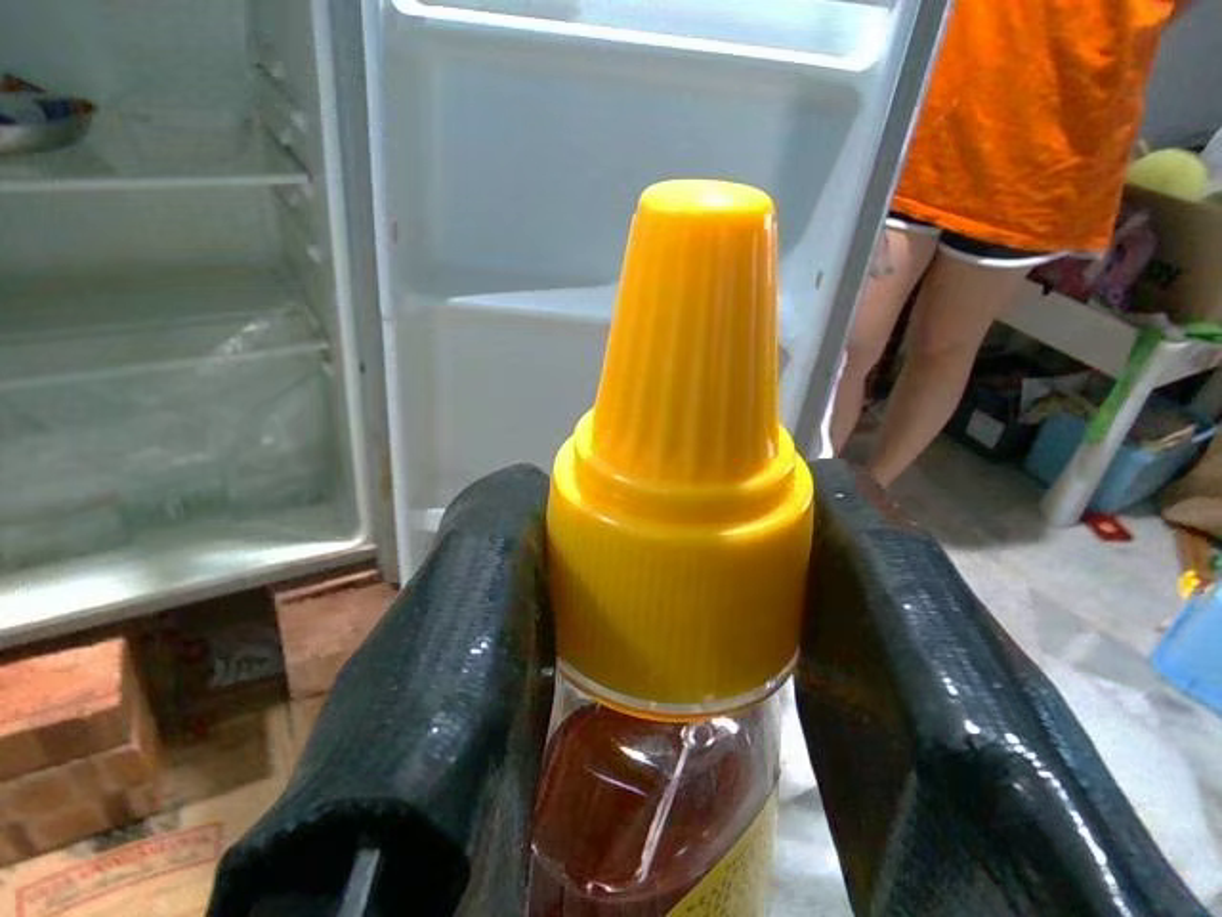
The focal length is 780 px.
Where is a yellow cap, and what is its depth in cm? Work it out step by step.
Position in the image: (680, 501)
Edges: (680, 182), (680, 715)
Apparent size = 715 - 182 = 533 px
Physical size ≈ 5.4 cm
Depth = focal length · physical size / apparent size = 780 · 5.4 / 533 = 7.9 cm
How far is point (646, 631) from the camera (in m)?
0.078
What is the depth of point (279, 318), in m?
0.885
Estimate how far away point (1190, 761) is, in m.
1.069
